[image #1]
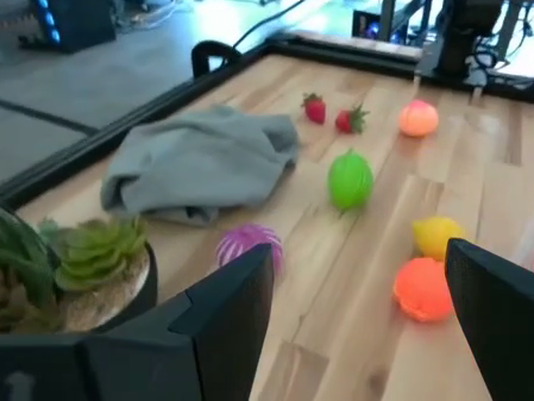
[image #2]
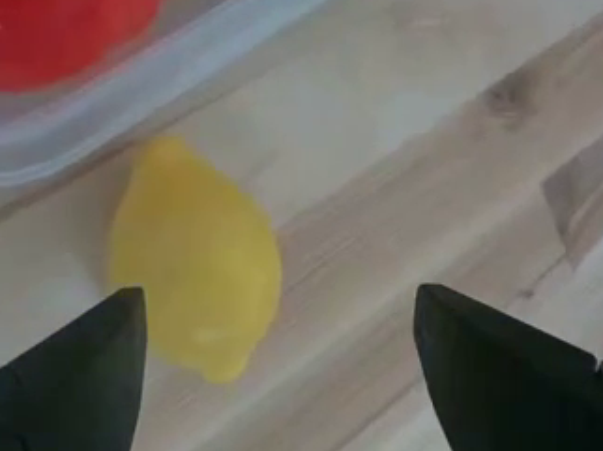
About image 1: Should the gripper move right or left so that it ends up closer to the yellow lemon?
right
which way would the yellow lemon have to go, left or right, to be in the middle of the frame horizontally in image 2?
right
